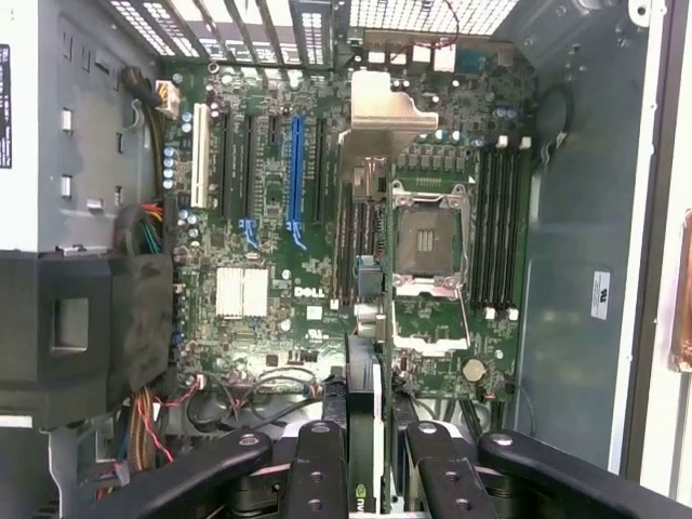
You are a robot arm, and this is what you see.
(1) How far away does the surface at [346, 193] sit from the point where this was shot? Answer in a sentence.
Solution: The z-distance from the camera to the surface at [346, 193] is 36.9 cm.
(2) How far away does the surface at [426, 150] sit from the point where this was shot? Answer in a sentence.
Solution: The z-distance from the camera to the surface at [426, 150] is 37.1 cm.
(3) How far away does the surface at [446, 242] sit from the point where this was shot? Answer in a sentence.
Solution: The z-distance from the camera to the surface at [446, 242] is 37.6 cm.
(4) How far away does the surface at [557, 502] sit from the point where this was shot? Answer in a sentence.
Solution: The z-distance from the camera to the surface at [557, 502] is 8.6 cm.
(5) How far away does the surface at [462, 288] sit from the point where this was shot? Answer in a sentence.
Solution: The z-distance from the camera to the surface at [462, 288] is 37.8 cm.
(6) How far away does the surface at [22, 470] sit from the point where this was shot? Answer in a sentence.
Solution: The z-distance from the camera to the surface at [22, 470] is 33.2 cm.
